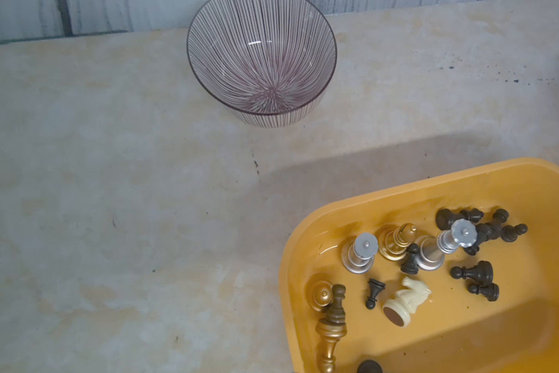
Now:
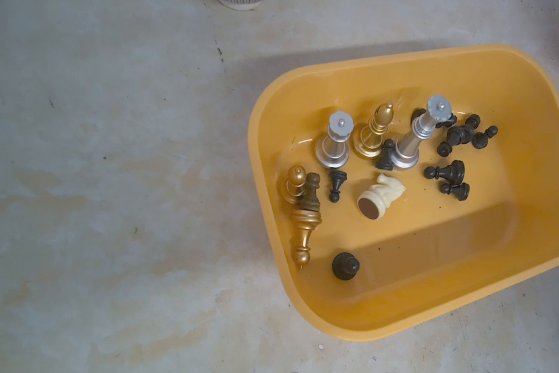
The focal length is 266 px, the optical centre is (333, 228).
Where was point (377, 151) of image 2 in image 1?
[402, 255]
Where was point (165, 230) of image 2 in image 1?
[202, 338]
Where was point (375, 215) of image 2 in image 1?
[400, 323]
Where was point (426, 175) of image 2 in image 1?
[452, 275]
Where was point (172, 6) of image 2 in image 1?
[215, 126]
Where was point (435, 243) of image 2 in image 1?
[464, 348]
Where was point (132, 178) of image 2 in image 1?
[175, 289]
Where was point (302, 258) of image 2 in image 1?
[328, 369]
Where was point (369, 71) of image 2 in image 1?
[392, 198]
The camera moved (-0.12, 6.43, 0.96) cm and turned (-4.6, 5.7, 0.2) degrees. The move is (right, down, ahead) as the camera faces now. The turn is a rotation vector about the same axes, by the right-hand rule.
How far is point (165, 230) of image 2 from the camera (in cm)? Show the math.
Match in image 1: (202, 338)
Lens distortion: small, but non-square pixels can throw off triangulation
Depth by eye ~ 19.6 cm
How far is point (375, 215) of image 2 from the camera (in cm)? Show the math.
Match in image 1: (400, 323)
Lens distortion: small, but non-square pixels can throw off triangulation
Depth by eye ~ 21.7 cm
